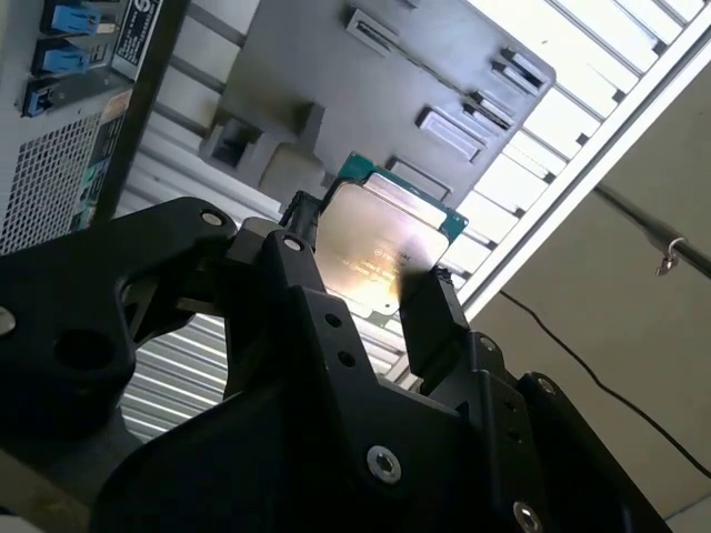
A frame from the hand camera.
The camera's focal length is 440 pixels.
> is point <440, 150> closer than 20 cm to the camera
Options: Yes | No
No
> So how far away from us is point <641, 318> in this picture?
Options: 219 cm | 149 cm | 321 cm | 101 cm
149 cm
> What's the range from the camera to point <243, 456>?
Options: 4 cm | 6 cm
6 cm
> depth from camera for point <627, 173>
Options: 125 cm | 258 cm
125 cm
